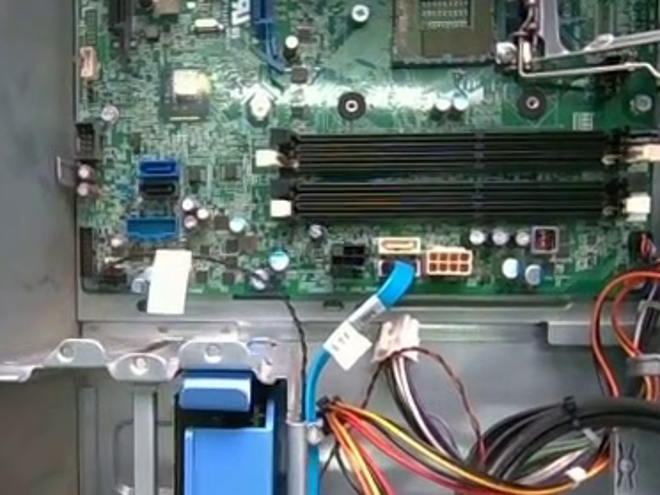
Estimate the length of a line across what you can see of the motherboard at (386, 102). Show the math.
Real size ≈ 24.3 cm
Edges: (78, 102), (657, 102)
Size in pixels = 657 - 78 = 579 px
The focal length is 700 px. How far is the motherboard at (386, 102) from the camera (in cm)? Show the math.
Depth = focal length * real size / size in pixels = 700 * 24.3 / 579 = 29.4 cm
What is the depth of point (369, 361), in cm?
31.2
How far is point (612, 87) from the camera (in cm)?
28.1
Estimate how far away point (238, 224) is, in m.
0.297
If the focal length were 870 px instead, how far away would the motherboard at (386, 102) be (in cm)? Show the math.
Depth = focal length * real size / size in pixels = 870 * 24.3 / 579 = 36.5 cm
